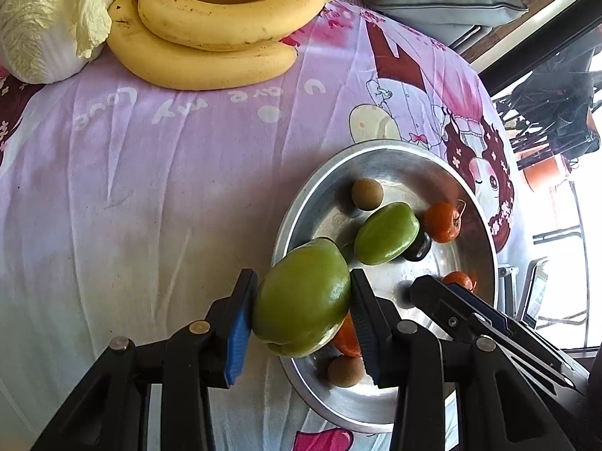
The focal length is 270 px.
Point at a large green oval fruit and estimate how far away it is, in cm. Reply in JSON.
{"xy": [301, 301], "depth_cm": 9.6}
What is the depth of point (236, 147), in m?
0.19
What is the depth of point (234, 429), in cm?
13.6
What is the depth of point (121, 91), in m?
0.17
